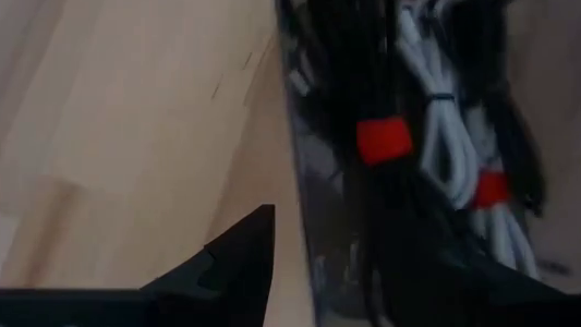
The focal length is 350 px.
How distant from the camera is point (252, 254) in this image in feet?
0.243

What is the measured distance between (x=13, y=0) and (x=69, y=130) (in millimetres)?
75

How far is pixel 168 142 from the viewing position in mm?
187

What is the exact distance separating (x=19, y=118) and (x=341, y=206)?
6.74 inches

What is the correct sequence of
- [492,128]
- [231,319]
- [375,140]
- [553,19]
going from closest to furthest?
[231,319], [375,140], [492,128], [553,19]

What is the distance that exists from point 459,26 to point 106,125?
188 mm

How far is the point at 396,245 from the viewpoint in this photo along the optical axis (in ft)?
0.295

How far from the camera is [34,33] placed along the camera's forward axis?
187 millimetres

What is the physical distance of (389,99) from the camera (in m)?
0.152

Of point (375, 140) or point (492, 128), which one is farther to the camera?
point (492, 128)

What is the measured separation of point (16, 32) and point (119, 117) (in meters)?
0.069

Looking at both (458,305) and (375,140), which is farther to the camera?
(375,140)

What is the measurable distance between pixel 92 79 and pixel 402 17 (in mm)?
161

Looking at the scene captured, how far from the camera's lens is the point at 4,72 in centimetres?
18.4

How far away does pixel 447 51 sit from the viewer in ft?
0.564

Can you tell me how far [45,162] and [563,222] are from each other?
28.6cm

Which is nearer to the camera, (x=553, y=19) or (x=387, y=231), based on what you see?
(x=387, y=231)

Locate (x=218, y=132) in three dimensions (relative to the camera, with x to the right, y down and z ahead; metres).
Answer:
(-0.038, -0.017, 0.190)

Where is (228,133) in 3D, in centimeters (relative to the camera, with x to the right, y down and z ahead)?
(-3.3, -1.6, 19.0)

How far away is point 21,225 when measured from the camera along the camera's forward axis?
0.587 ft

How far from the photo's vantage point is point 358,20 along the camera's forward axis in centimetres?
15.3

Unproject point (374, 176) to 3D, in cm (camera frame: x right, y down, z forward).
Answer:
(3.5, 0.5, 14.8)

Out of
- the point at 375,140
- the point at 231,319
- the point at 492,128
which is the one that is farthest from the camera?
the point at 492,128
